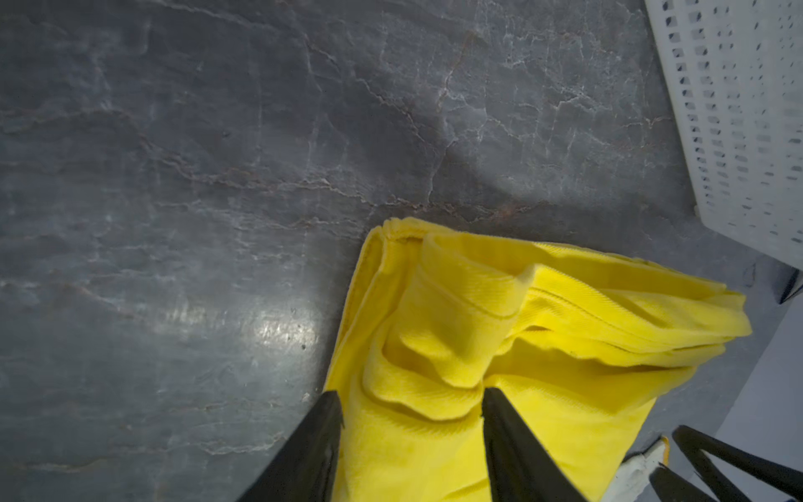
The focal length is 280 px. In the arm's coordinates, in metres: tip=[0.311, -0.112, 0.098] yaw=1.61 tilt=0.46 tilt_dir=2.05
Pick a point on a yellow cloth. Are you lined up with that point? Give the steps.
Yellow cloth: pixel (578, 328)
Where the gripper would land: (360, 326)
Gap right in the picture ~ 0.131 m
Gap up in the picture ~ -0.019 m
Picture right, in the arm's axes = (cos(yaw), sin(yaw)) = (cos(1.61), sin(1.61)) = (-0.039, 0.999)
Picture up, in the arm's axes = (-sin(yaw), cos(yaw)) = (-0.999, -0.039)
Move = gap right * picture right + gap up * picture up = 0.131 * (-0.039, 0.999) + (-0.019) * (-0.999, -0.039) = (0.014, 0.132) m
Target = tip + move = (0.311, -0.112) + (0.014, 0.132) = (0.325, 0.020) m
Distance to move = sqrt(0.014**2 + 0.132**2) = 0.133 m
Lined up (within 0.02 m)? 0.133 >= 0.02, so no
